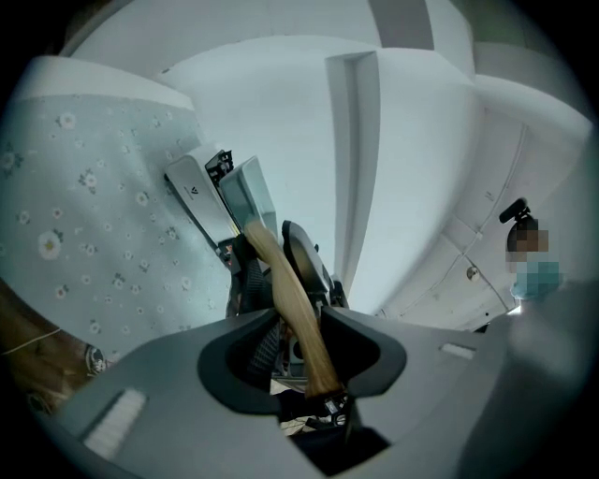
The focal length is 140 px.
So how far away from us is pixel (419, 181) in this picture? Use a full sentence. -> The camera sees pixel (419, 181) at a depth of 74.4 centimeters.
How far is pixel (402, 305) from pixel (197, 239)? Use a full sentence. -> The distance separating pixel (402, 305) and pixel (197, 239) is roughly 369.3 centimeters.
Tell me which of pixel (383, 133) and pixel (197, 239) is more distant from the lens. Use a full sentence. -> Of pixel (383, 133) and pixel (197, 239), the one sitting further away is pixel (383, 133).
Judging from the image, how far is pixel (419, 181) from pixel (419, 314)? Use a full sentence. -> Taking depth into account, pixel (419, 181) and pixel (419, 314) are 281.7 centimeters apart.
